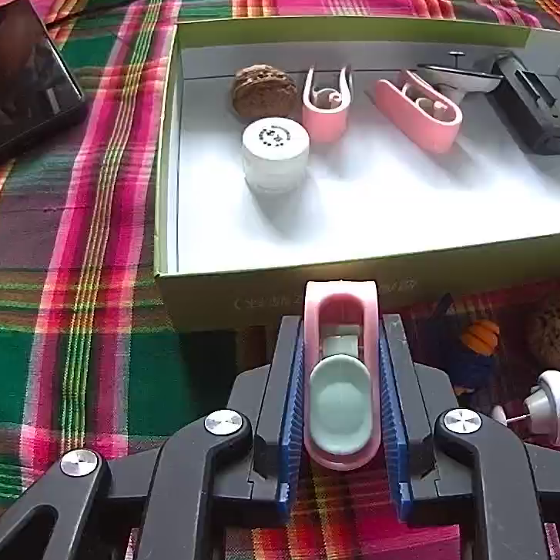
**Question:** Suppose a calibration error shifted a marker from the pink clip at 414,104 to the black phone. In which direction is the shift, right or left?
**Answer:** left

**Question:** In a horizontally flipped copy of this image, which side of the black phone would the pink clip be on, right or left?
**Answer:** left

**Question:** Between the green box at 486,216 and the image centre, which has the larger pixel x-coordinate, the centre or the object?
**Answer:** the object

